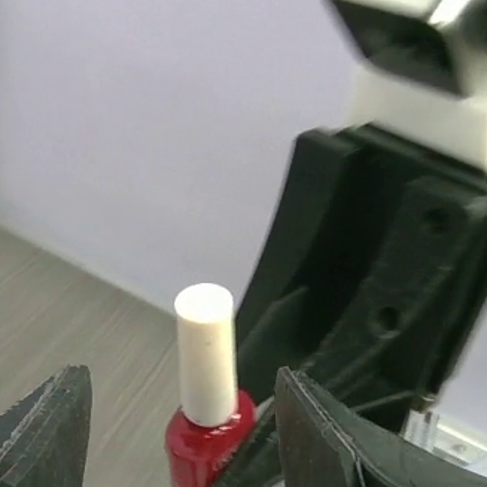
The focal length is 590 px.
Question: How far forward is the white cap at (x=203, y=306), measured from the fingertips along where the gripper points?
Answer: The white cap at (x=203, y=306): 1.6 centimetres.

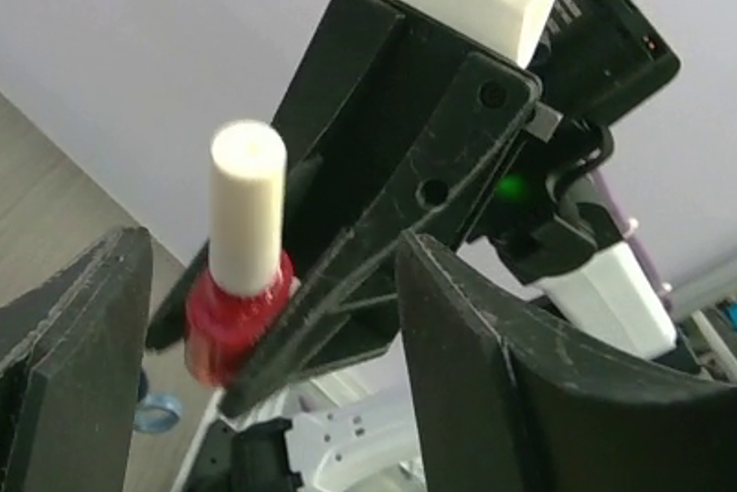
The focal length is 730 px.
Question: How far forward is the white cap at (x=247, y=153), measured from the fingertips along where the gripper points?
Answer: The white cap at (x=247, y=153): 0.9 centimetres.

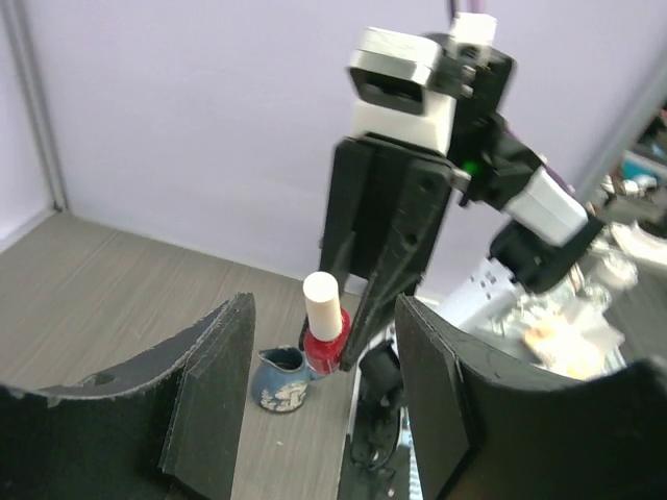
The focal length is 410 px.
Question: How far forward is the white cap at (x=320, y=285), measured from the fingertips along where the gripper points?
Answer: The white cap at (x=320, y=285): 2.4 centimetres.

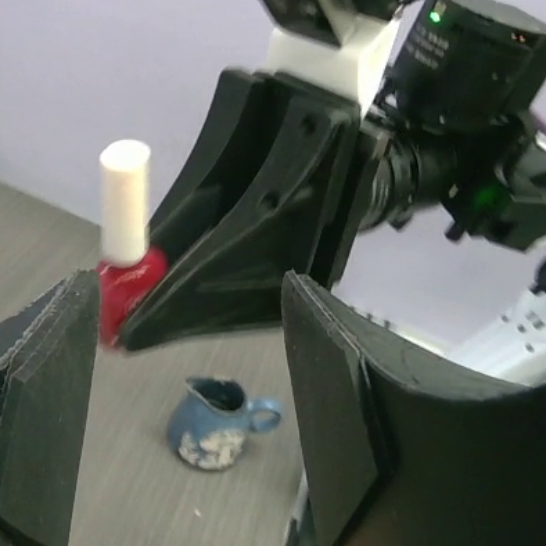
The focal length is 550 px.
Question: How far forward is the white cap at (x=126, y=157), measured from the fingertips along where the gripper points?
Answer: The white cap at (x=126, y=157): 5.1 centimetres.

